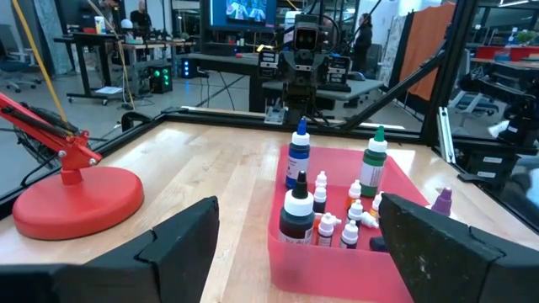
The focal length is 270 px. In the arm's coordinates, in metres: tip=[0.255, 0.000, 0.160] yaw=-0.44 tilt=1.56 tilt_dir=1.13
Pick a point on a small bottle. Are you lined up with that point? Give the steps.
Small bottle: at (375, 156)
Where the gripper would land if lowered straight down: below the image
Gap right in the image ≈ 0.157 m
Gap up in the image ≈ 0.300 m
Image right, in the arm's axes = (cos(yaw), sin(yaw)) = (cos(-0.44), sin(-0.44)) = (0.905, -0.426)
Image up, in the arm's axes = (-sin(yaw), cos(yaw)) = (0.426, 0.905)
Move = gap right × image right + gap up × image up = 0.157 × (0.905, -0.426) + 0.300 × (0.426, 0.905) = (0.270, 0.205) m
New position = tip + move = (0.255, 0.000) + (0.270, 0.205) = (0.525, 0.205) m
Length of the move = √(0.270² + 0.205²) = 0.339 m
Lined up (within 0.02 m)? 0.339 ≥ 0.02, so no
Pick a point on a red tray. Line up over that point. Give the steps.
Red tray: at (328, 272)
Where the gripper would land if lowered straight down: below the image
Gap right in the image ≈ 0.054 m
Gap up in the image ≈ 0.105 m
Image right, in the arm's axes = (cos(yaw), sin(yaw)) = (cos(-0.44), sin(-0.44)) = (0.905, -0.426)
Image up, in the arm's axes = (-sin(yaw), cos(yaw)) = (0.426, 0.905)
Move = gap right × image right + gap up × image up = 0.054 × (0.905, -0.426) + 0.105 × (0.426, 0.905) = (0.094, 0.072) m
New position = tip + move = (0.255, 0.000) + (0.094, 0.072) = (0.349, 0.072) m
Length of the move = √(0.094² + 0.072²) = 0.118 m
Lined up before moving (within 0.02 m)? 0.118 ≥ 0.02, so no
